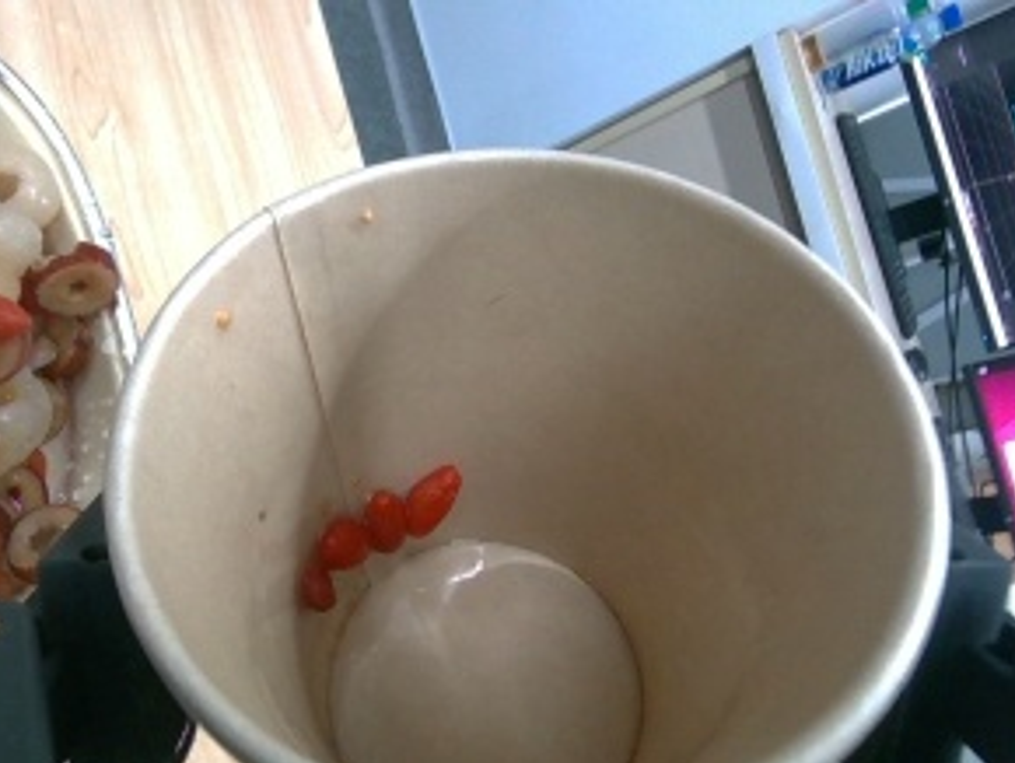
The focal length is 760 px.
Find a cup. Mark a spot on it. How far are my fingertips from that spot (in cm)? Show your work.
Where the fingertips would meet: at (478, 464), depth ≈ 11.2 cm
Cup: at (656, 383), depth ≈ 10.5 cm
Forward = object depth - fingertip depth = 10.5 - 11.2 = -0.7 cm
Right of the fingertips ≈ 2.4 cm
Down from the fingertips ≈ -1.2 cm
Straight-line distance = √(forward² + right² + down²) = √((-0.7)² + 2.4² + (-1.2)²) = 2.8 cm
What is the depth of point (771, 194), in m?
1.253
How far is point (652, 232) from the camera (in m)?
0.092
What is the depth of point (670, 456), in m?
0.110
